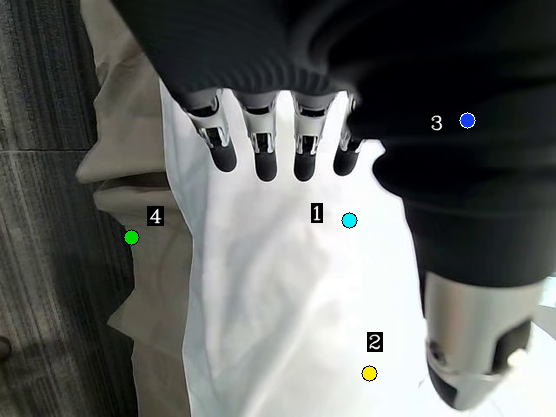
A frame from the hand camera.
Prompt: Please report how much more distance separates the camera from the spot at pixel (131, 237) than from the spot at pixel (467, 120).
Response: 39 cm

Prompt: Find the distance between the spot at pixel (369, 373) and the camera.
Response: 25 cm

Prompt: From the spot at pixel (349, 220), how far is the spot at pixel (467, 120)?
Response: 18 cm

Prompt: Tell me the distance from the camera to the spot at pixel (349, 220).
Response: 23 cm

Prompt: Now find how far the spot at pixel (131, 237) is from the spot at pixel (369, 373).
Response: 39 cm

